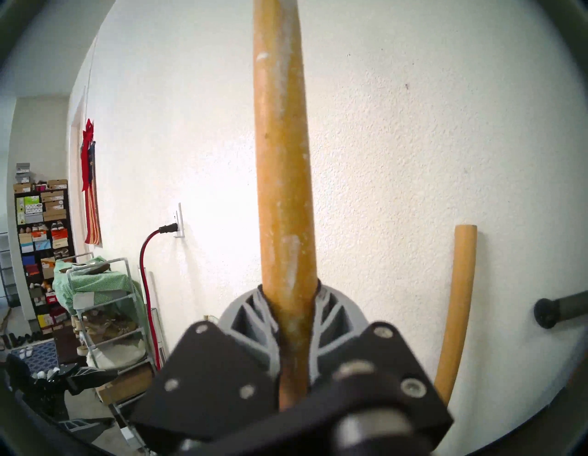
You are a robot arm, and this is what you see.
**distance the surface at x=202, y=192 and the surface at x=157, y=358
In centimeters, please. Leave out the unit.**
58.3

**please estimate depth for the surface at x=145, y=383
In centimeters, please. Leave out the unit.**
96.6

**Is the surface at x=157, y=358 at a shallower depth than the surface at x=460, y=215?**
no

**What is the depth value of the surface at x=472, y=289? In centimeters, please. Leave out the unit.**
27.2

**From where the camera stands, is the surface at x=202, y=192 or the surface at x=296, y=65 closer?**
surface at x=296, y=65

